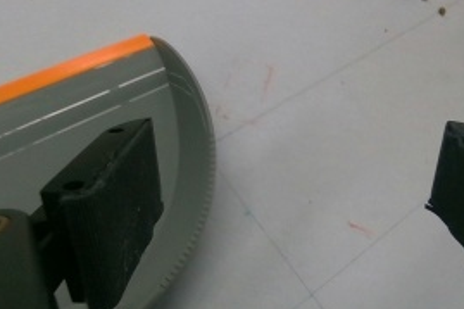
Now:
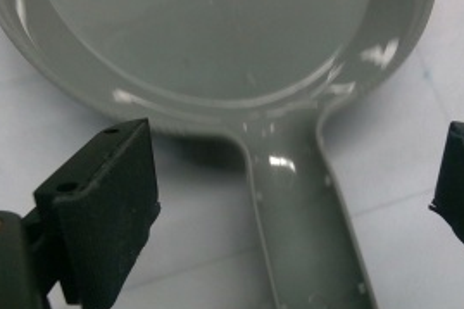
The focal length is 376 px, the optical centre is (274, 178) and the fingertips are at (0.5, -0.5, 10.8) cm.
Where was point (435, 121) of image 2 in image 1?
[267, 254]
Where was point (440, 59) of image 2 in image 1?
[257, 194]
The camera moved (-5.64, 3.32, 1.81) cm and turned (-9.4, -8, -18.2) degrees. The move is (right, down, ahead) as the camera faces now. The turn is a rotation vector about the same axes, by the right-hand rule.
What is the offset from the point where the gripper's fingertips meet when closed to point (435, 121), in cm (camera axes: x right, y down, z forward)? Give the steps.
In image 1: (267, 254)
Lens distortion: small
Corrected for the turn = (267, 254) rotated by (9.4, 8, 18.2) degrees = (305, 195)
Disparity in x = 305 - 435 = -130 px
Pixels from centre = 305 - 274 = 31 px
Depth = (focal length · move right - pixels from centre · move ahead) / disparity = (376 · (-5.64) - 31 · 1.81) / (-130) = (-2120.64 - 56.11) / (-130) = -2176.75 / (-130) = 16.7 cm
Right of the camera = (x - centre x) · depth / focal length = (435 - 274) · 16.7 / 376 = 7.2 cm
Down from the camera = (y - centre y) · depth / focal length = (121 - 178) · 16.7 / 376 = -2.5 cm
From the fingertips = (right, down, depth) - fingertips = (7.2, -2.5, 16.7) - (0.5, -0.5, 10.8) = (6.7, -2.0, 5.9) cm
Is that point where the fingertips would close? no
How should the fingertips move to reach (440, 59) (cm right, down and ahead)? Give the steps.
In image 1: (257, 194)
Lens distortion: small
Corrected for the turn = (257, 194) rotated by (9.4, 8, 18.2) degrees = (315, 135)
Disparity in x = 315 - 440 = -125 px
Pixels from centre = 315 - 274 = 41 px
Depth = (focal length · move right - pixels from centre · move ahead) / disparity = (376 · (-5.64) - 41 · 1.81) / (-125) = (-2120.64 - 74.21) / (-125) = -2194.85 / (-125) = 17.6 cm
Right of the camera = (x - centre x) · depth / focal length = (440 - 274) · 17.6 / 376 = 7.8 cm
Down from the camera = (y - centre y) · depth / focal length = (59 - 178) · 17.6 / 376 = -5.6 cm
From the fingertips = (right, down, depth) - fingertips = (7.8, -5.6, 17.6) - (0.5, -0.5, 10.8) = (7.3, -5.1, 6.8) cm
Is that point where the fingertips would close? no
